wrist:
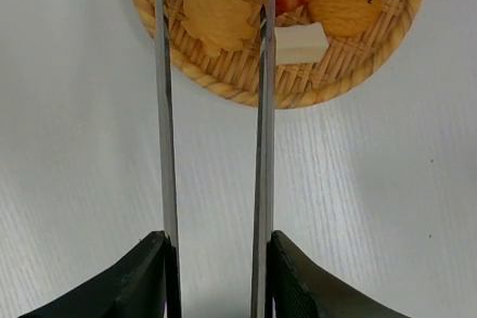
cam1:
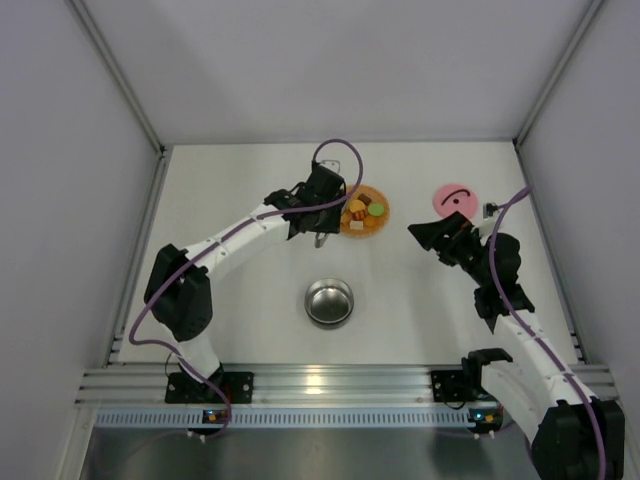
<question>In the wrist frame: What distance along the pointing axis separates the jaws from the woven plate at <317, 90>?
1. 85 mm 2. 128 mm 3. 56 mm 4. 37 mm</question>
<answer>2.</answer>
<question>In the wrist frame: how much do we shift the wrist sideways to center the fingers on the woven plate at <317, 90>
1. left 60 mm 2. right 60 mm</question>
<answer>2.</answer>
